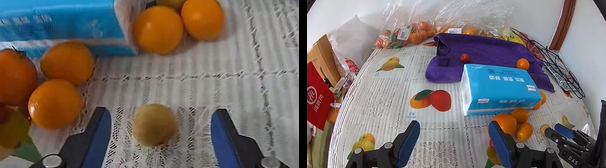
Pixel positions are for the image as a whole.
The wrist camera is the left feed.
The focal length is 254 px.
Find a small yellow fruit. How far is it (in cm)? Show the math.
Location: (153, 124)
Edge pixels: (131, 125), (178, 125)
Apparent span = 178 − 131 = 47 px
Real span ≈ 2.6 cm
Distance = focal length × real span ÷ apparent span = 254 × 2.6 ÷ 47 = 14.1 cm
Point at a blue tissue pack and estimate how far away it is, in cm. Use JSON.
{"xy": [60, 0], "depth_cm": 15.8}
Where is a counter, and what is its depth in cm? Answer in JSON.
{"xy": [298, 58], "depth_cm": 16.6}
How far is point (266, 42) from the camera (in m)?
0.180
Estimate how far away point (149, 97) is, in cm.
16.8
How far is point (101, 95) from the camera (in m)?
0.174
